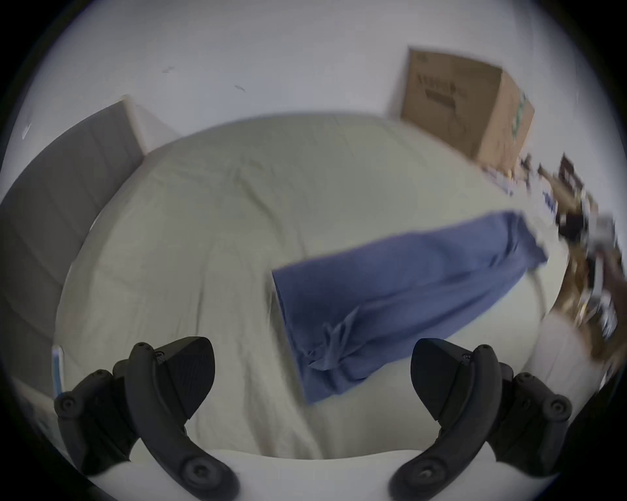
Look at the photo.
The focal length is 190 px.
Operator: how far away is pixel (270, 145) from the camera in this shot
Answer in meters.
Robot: Somewhere near 0.487m.
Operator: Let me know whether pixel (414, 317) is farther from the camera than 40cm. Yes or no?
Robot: no
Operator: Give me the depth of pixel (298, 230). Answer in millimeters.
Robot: Estimated at 282mm.
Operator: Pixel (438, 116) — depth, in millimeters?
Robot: Estimated at 628mm.
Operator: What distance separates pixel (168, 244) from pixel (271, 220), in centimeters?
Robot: It comes to 19.3cm.
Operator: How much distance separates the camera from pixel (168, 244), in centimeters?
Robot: 26.0cm from the camera.
